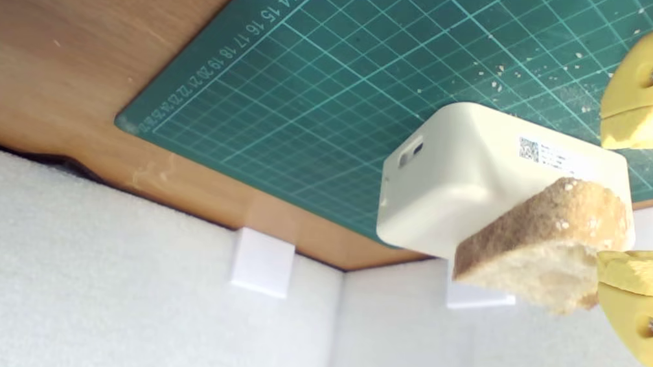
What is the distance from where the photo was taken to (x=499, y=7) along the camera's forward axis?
225 millimetres

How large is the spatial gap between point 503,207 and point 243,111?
0.181 metres

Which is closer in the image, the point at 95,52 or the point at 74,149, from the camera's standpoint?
the point at 95,52

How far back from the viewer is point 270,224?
0.527 metres

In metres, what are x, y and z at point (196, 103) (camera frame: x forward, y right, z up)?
(0.338, -0.089, 0.054)

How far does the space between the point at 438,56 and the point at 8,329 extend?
40.4 cm

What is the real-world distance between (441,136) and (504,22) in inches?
2.94

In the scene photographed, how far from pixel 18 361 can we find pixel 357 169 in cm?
32.2

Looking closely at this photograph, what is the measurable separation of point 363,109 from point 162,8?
0.128 metres

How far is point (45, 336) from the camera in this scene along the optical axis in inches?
16.57

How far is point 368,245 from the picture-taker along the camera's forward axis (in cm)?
53.0

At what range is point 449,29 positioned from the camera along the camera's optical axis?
0.242 m

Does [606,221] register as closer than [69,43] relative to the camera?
Yes

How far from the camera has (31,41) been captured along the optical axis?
31.1 cm

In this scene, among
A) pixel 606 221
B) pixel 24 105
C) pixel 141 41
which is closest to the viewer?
pixel 606 221

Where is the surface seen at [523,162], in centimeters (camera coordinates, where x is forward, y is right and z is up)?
(28.2, 11.5, 1.2)

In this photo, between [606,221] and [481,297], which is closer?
[606,221]

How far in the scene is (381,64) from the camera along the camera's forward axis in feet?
0.891

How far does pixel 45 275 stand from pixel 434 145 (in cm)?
36.0

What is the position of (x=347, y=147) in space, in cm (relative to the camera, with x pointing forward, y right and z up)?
(35.6, 1.5, 2.7)

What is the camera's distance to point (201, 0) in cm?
25.8

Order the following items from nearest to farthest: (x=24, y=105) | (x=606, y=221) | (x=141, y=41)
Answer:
1. (x=606, y=221)
2. (x=141, y=41)
3. (x=24, y=105)

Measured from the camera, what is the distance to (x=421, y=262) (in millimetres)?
540
